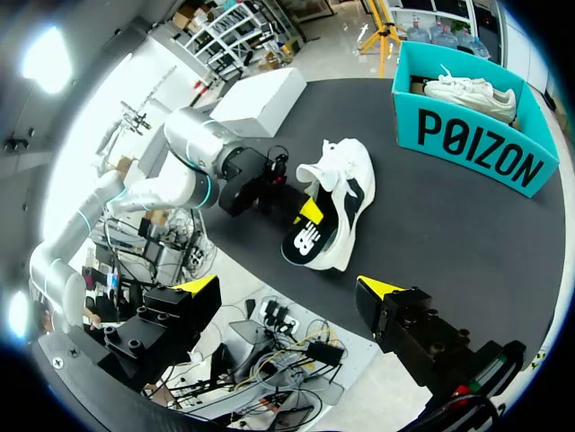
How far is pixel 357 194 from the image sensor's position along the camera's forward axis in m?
0.330

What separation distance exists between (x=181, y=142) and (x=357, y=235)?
15.47 inches

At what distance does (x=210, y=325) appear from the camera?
1.408 metres

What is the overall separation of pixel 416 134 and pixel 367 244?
0.826 feet

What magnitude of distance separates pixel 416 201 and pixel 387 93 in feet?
1.175

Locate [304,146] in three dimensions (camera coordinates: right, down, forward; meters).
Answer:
(0.042, -0.187, 0.516)

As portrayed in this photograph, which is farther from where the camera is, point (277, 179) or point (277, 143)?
point (277, 143)

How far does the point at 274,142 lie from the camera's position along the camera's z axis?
58.7 cm

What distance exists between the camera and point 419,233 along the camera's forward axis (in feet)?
0.988

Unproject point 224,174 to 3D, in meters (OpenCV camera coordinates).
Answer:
(-0.117, -0.069, 0.325)

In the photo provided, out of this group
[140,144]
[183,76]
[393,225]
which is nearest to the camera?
[393,225]

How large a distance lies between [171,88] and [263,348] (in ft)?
16.330

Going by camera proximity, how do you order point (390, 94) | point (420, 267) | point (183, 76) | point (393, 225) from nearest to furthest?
point (420, 267) < point (393, 225) < point (390, 94) < point (183, 76)

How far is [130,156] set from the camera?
109.01 inches

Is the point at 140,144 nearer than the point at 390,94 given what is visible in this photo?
No

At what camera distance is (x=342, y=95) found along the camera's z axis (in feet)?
1.696

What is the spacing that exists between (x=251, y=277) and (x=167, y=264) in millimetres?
1005

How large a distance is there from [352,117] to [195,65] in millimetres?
5064

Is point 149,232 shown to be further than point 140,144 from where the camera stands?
No

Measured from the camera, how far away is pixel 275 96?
53.6 cm

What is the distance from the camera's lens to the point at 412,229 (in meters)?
0.310

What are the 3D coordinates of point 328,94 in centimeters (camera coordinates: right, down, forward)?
(13.4, -40.4, 55.1)

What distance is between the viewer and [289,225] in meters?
0.452
